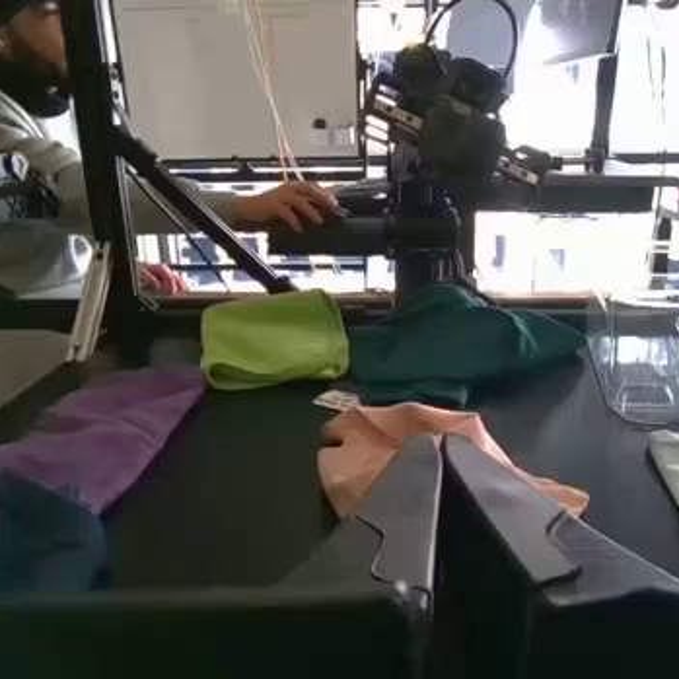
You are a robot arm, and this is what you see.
Give me the side offset to the purple towel seen at (96, 438), measured from the fingertips. No need to be exact. Spell it out.

eight inches left

How far past the fingertips, in the pointing direction, is the peach towel seen at (364, 436)? No need to be exact. Spell it out.

twelve inches

Going 7 inches along the direction the fingers point: short of the purple towel seen at (96, 438) still? Write 1 for yes and 0 for no.

1

Measure the sideways offset of the peach towel seen at (364, 436) from the jaws. No need to be exact. Spell it out.

one inch left

